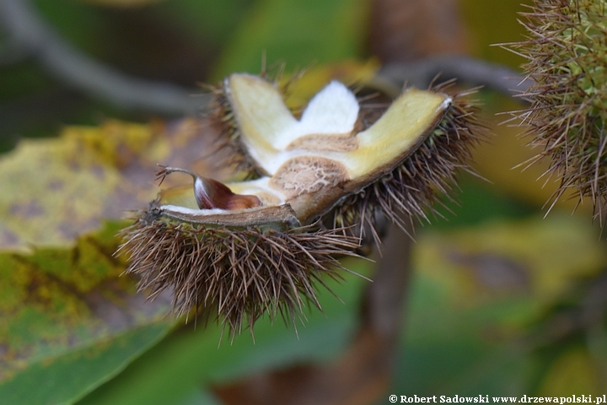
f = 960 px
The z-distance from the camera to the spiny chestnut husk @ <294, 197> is 0.19 m.
